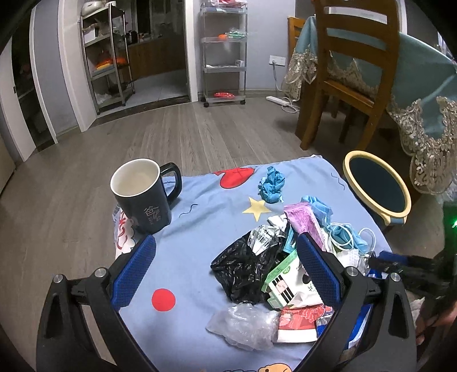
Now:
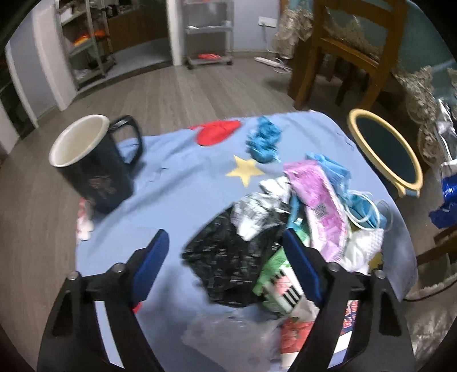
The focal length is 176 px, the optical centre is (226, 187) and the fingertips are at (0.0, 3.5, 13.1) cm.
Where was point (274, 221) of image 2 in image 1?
[275, 243]
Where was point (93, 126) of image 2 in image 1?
[149, 169]
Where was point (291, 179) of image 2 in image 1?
[288, 216]
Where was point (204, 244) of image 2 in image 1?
[227, 259]
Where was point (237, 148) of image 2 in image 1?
[251, 192]
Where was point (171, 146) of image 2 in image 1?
[201, 188]
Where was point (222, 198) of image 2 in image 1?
[240, 229]
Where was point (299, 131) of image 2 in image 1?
[300, 177]
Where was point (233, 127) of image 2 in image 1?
[248, 174]
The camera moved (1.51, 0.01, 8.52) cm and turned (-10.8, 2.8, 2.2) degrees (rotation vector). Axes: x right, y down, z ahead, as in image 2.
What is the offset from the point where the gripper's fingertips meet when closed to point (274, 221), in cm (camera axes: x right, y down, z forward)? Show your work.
Match in image 1: (275, 243)
Lens distortion: too large to triangulate
Depth by eye ≈ 13.6 cm
Right of the camera = (x − centre x) × depth ÷ focal length = (274 − 226) × 13.6 ÷ 176 = 3.7 cm
Down from the camera = (y − centre y) × depth ÷ focal length = (221 − 187) × 13.6 ÷ 176 = 2.6 cm
From the fingertips = (right, down, depth) − fingertips = (3.7, 2.6, 13.6) − (0.0, 3.5, 13.1) = (3.7, -0.9, 0.5) cm
Would closing now pinch that exact spot? maybe
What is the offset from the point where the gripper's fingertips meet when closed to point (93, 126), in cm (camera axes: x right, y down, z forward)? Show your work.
Match in image 1: (149, 169)
Lens distortion: too large to triangulate
Depth by eye ≈ 15.3 cm
Right of the camera ≈ -15.6 cm
Down from the camera ≈ -7.1 cm
From the fingertips = (right, down, depth) − fingertips = (-15.6, -7.1, 15.3) − (0.0, 3.5, 13.1) = (-15.6, -10.6, 2.2) cm
Would closing now pinch that exact spot? no
